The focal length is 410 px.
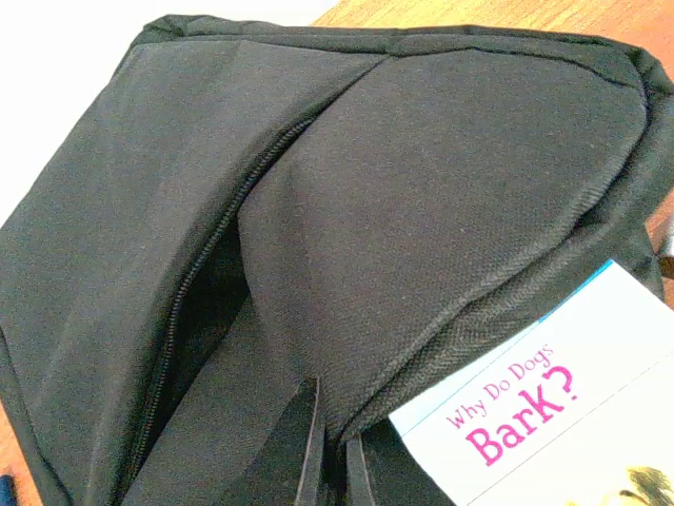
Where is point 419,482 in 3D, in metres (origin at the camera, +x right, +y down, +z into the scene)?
(0.012, 0.031, 0.056)

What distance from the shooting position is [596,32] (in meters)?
0.374

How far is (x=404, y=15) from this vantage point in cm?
43.4

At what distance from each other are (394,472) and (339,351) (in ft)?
0.102

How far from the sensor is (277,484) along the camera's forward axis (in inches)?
2.19

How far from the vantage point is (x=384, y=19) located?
438mm

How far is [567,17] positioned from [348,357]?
1.474 feet

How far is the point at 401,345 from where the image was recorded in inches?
3.16

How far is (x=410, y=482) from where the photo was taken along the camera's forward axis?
0.183ft

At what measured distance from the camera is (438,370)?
0.259 ft

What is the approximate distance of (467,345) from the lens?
0.080 m

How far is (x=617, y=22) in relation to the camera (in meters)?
0.373

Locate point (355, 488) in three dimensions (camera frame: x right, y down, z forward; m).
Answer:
(0.003, 0.033, 0.058)

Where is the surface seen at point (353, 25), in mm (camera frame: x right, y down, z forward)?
(22, -249, 443)
